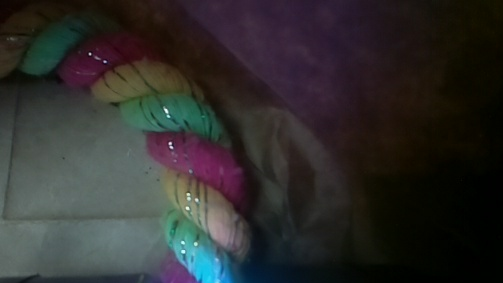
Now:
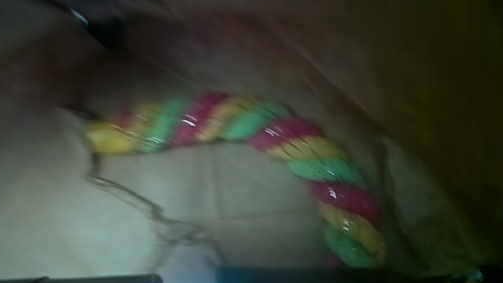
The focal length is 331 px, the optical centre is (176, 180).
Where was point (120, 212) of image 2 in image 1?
out of view
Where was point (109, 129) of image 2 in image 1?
out of view
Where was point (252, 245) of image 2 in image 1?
[44, 266]
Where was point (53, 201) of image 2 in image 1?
out of view
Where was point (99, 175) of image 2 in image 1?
out of view
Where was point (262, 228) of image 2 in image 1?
[66, 238]
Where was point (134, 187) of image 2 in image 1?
out of view
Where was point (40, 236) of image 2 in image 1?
out of view
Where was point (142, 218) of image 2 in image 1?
out of view
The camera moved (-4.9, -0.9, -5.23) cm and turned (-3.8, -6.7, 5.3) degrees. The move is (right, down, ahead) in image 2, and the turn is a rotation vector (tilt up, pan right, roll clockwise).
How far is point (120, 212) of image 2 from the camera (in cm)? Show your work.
Same point in image 1: out of view, so can't triangulate
Depth ≈ 13.9 cm
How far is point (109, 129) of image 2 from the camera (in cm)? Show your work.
Same point in image 1: out of view, so can't triangulate
Depth ≈ 13.1 cm
